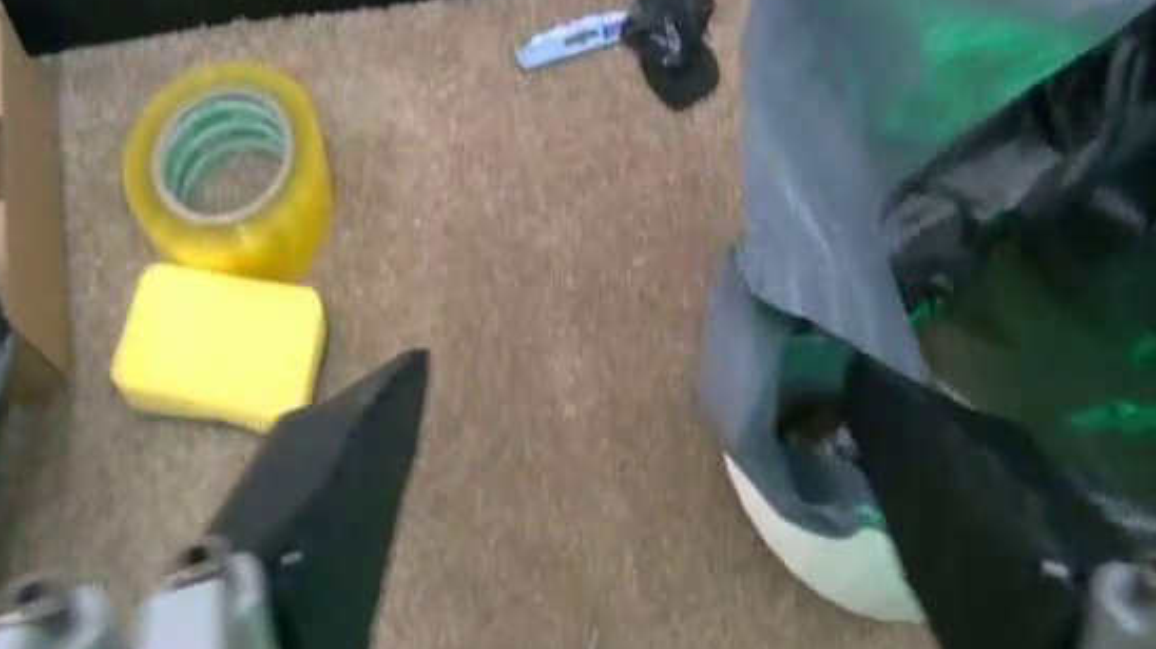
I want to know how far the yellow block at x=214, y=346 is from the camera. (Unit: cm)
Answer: Looks like 41.0 cm.
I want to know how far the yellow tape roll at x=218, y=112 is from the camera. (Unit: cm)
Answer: Looks like 45.9 cm.
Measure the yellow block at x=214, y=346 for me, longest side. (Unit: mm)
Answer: My estimate is 114 mm.
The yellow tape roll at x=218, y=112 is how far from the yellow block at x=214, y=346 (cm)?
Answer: Just about 13.3 cm.
